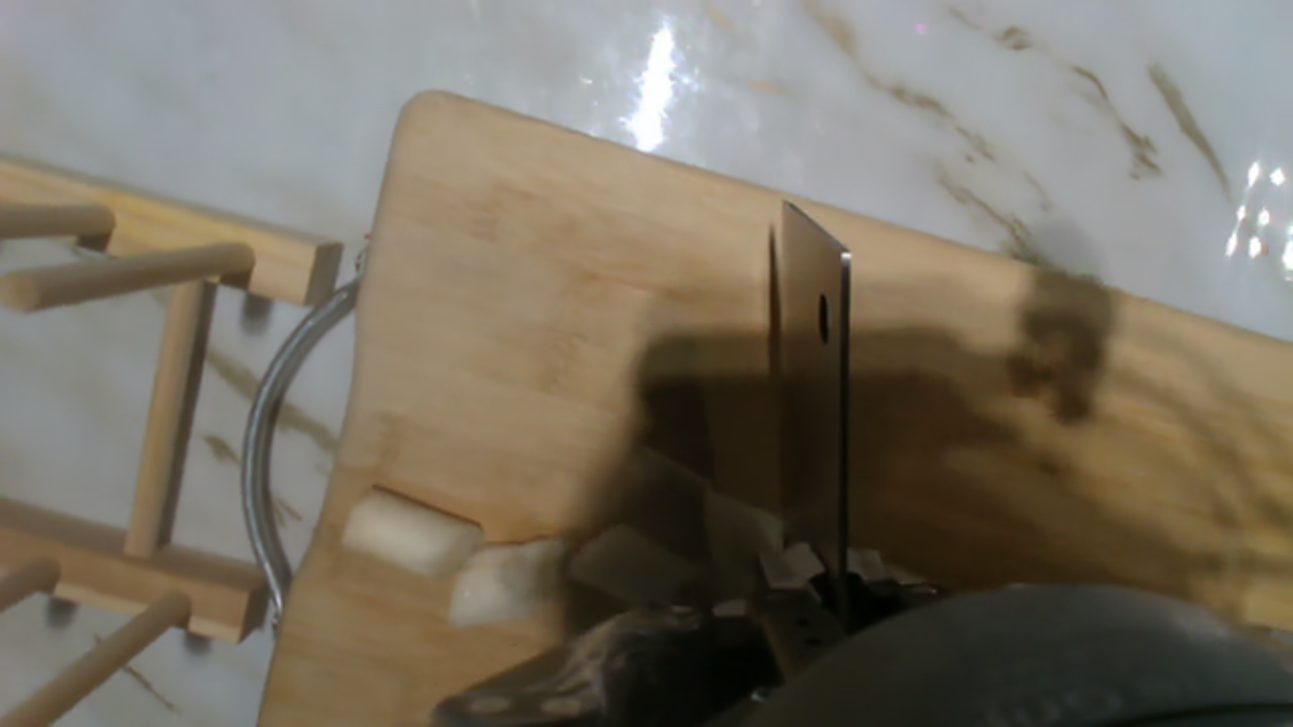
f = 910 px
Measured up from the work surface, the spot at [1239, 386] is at 0.020 m.
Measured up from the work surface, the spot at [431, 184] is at 0.019 m.
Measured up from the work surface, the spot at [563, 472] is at 0.017 m.
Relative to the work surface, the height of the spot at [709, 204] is 0.020 m.
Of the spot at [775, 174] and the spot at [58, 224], the spot at [775, 174] is lower.
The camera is 0.293 m above the work surface.
